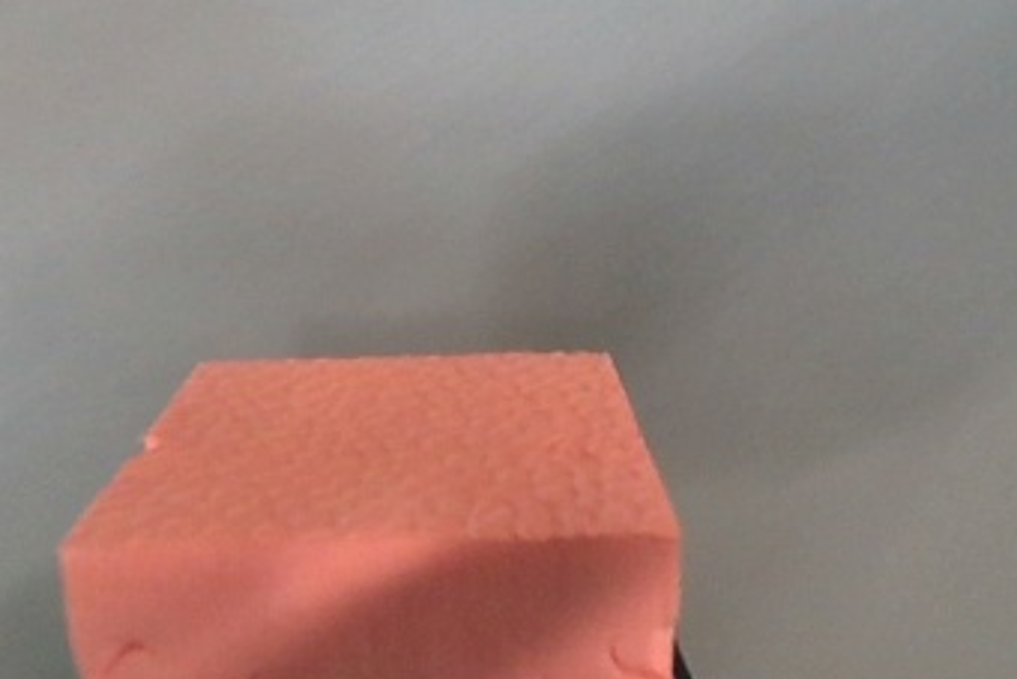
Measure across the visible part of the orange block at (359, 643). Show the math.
Physical span ≈ 5.7 cm
Edge pixels: (73, 643), (671, 643)
Span in pixels = 671 − 73 = 598 px
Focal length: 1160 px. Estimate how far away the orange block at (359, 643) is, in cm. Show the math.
Depth = focal length × physical span ÷ span in pixels = 1160 × 5.7 ÷ 598 = 11.1 cm
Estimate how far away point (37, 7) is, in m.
0.23
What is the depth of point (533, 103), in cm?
22.5
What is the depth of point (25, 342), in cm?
23.5
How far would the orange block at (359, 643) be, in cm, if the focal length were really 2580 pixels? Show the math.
Depth = focal length × physical span ÷ span in pixels = 2580 × 5.7 ÷ 598 = 24.6 cm
